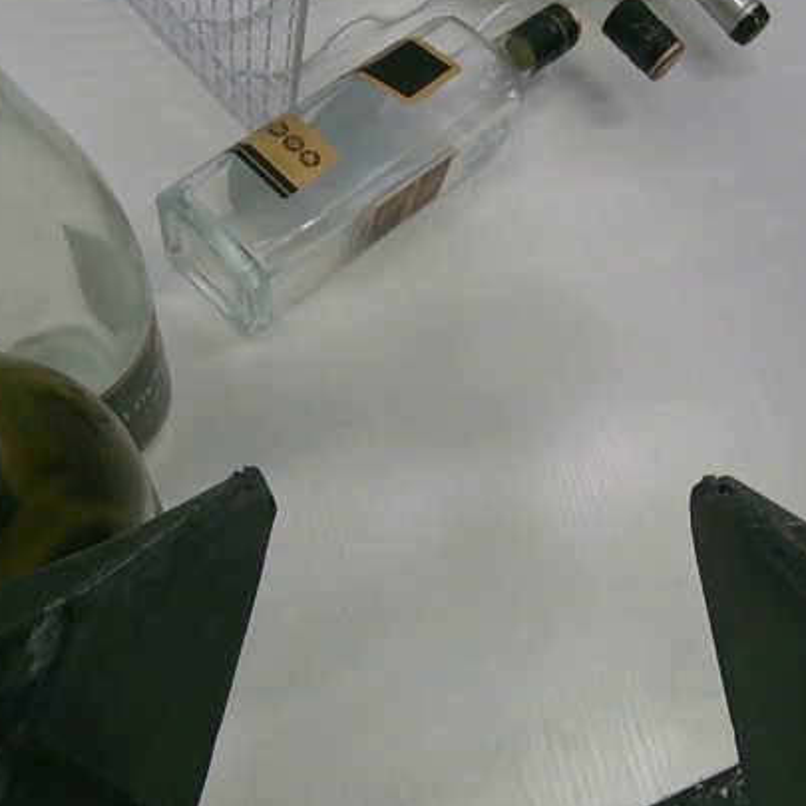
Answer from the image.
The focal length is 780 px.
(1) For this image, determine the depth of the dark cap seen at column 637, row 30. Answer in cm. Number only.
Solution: 47.0
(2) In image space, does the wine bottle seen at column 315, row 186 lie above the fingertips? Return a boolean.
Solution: true
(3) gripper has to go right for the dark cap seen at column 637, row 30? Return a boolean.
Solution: true
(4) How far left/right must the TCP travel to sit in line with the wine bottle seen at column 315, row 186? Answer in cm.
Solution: 8.7 left
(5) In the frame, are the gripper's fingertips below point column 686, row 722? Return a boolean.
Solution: false
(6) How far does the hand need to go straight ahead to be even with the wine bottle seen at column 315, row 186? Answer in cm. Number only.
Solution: 22.4
